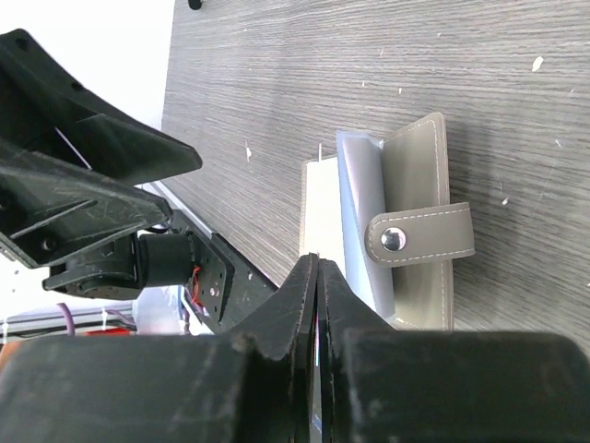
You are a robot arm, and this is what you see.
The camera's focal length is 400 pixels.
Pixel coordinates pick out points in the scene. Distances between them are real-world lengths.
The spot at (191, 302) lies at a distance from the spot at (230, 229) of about 13.6 cm.
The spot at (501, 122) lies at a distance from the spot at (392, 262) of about 8.8 cm.
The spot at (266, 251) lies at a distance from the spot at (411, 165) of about 20.5 cm.
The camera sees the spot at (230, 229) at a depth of 43.4 cm.
